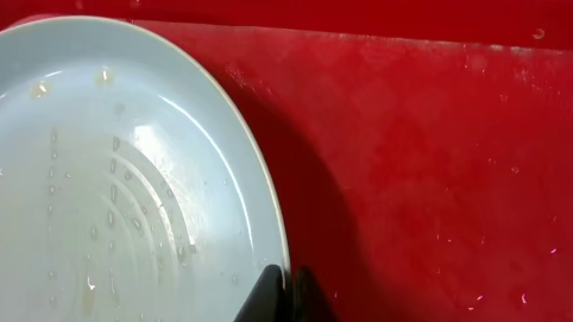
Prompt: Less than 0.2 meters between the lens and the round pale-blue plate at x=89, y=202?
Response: yes

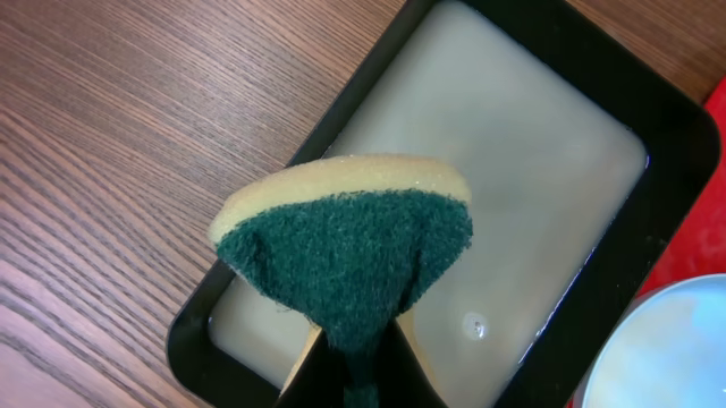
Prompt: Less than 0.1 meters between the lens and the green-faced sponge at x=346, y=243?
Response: yes

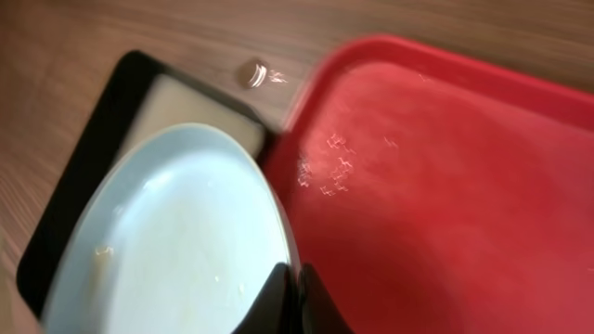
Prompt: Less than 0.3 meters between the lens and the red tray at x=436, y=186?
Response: yes

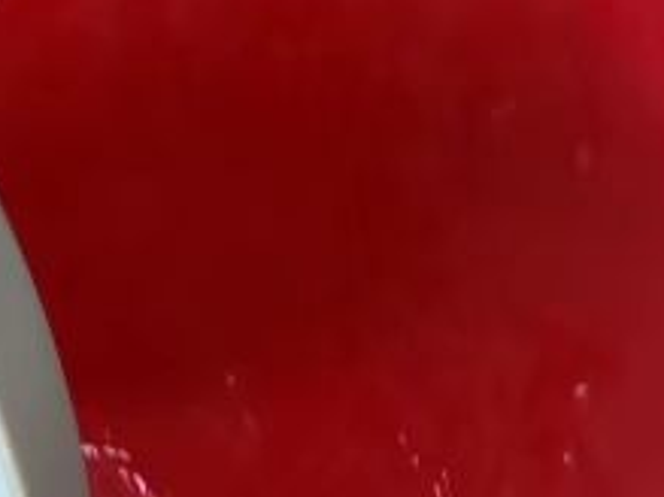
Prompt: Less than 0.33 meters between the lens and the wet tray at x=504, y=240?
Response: yes

